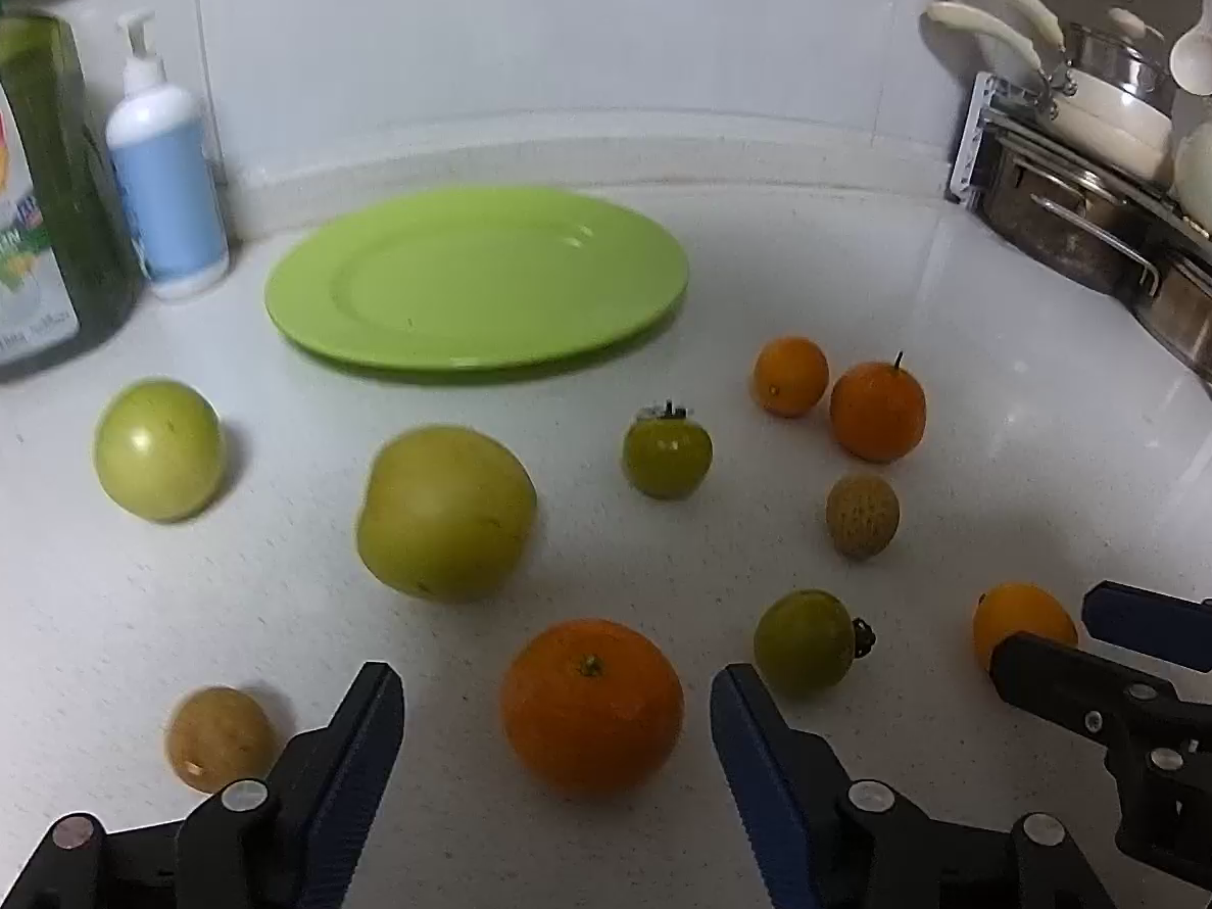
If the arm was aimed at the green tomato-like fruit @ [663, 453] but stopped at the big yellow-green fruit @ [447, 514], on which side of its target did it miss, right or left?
left
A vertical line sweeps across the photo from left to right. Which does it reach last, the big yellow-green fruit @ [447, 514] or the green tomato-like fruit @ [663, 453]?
the green tomato-like fruit
